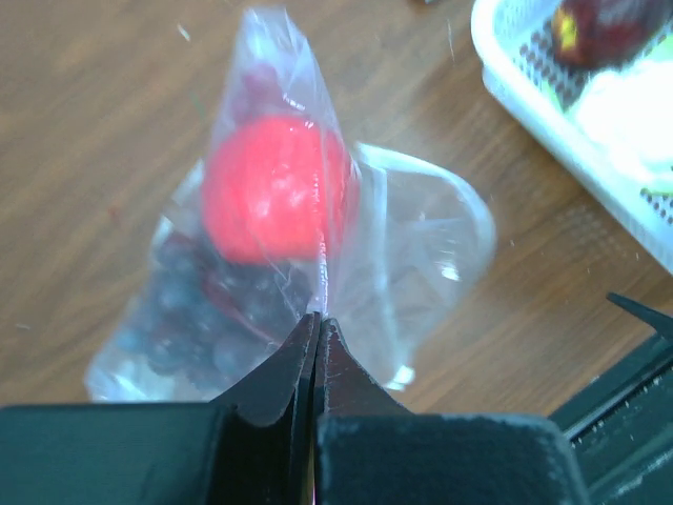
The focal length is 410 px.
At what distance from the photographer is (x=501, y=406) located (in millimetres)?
393

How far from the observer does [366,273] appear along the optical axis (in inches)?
14.99

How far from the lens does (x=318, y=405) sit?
0.258 ft

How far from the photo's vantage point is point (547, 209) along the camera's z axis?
1.256 feet

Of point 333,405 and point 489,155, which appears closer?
point 333,405

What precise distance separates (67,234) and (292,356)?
0.366 metres

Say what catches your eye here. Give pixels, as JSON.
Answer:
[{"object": "red ball-like fruit", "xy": [269, 188]}]

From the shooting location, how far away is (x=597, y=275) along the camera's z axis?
38.7cm

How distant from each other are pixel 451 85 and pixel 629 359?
31.3cm

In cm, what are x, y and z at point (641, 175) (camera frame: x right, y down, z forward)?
(22.7, -6.1, 30.8)

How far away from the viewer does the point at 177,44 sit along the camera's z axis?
0.367 m

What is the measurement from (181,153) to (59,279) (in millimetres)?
164

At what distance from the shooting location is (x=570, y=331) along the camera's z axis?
38.9 cm

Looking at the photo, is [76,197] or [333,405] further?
[76,197]

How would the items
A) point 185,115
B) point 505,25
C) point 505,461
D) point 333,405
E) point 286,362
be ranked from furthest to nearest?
point 185,115
point 505,25
point 286,362
point 333,405
point 505,461

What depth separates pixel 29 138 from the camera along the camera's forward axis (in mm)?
370

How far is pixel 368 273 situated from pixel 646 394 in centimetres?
29.5

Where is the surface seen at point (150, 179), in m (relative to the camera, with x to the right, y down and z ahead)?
(-0.177, -0.070, 0.374)
